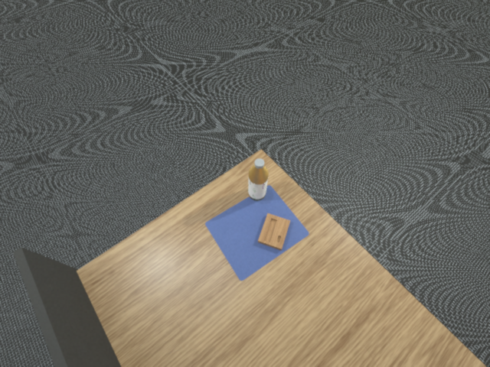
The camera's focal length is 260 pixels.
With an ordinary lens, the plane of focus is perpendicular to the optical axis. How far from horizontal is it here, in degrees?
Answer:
30
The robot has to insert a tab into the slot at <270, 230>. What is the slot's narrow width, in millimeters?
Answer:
21
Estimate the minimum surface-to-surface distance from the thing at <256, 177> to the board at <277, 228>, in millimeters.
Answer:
63
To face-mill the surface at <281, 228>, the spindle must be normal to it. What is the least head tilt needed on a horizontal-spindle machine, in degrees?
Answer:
90
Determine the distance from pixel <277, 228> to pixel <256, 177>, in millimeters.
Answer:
198
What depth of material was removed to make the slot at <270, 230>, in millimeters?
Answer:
8
